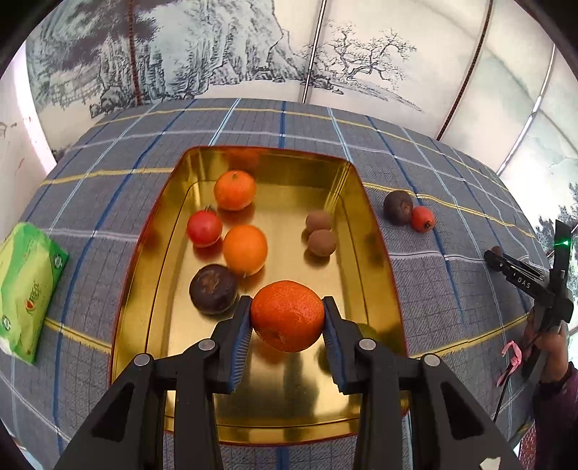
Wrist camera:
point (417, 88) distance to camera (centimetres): 46
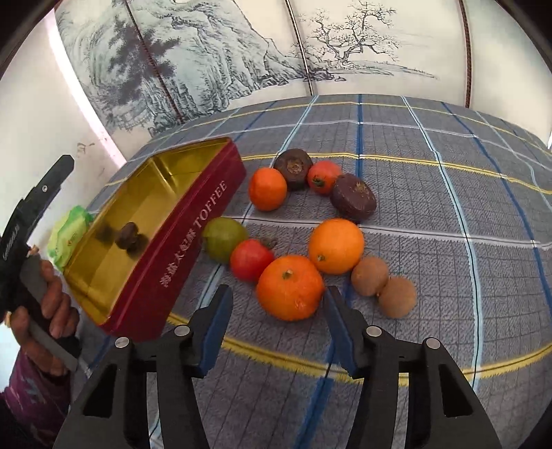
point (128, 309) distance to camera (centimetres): 12
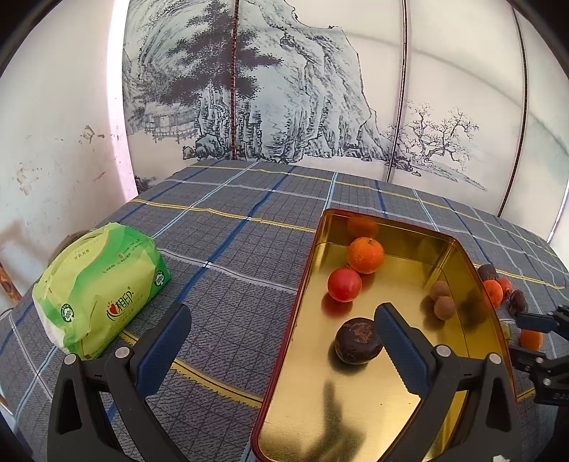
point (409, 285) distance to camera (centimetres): 21
